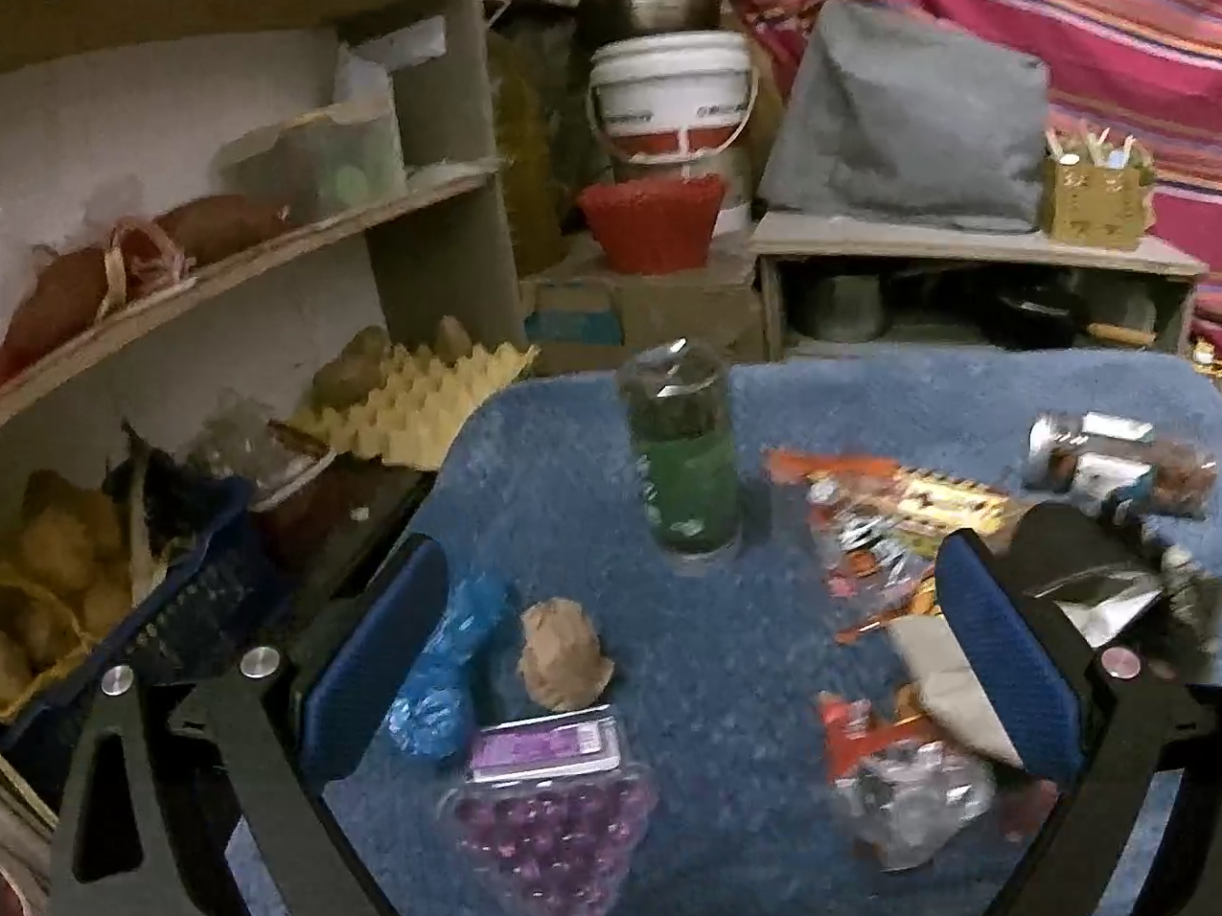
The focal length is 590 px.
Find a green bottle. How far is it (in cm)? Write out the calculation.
Pixel: (684, 464)
Edge pixels: (634, 459), (733, 438)
Apparent size = sqrt((733 - 634)**2 + (459 - 438)**2) = 101 px
Actual size ~ 5.3 cm
Distance = focal length * actual size / apparent size = 590 * 5.3 / 101 = 31.0 cm
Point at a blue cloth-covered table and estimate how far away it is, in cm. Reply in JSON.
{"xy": [766, 684], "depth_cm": 26.1}
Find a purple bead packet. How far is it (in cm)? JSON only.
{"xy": [550, 828], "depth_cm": 18.6}
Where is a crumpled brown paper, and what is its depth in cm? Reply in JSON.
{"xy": [560, 660], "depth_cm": 23.6}
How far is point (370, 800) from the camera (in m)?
0.192
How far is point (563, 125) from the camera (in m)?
1.054
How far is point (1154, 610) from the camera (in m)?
0.187
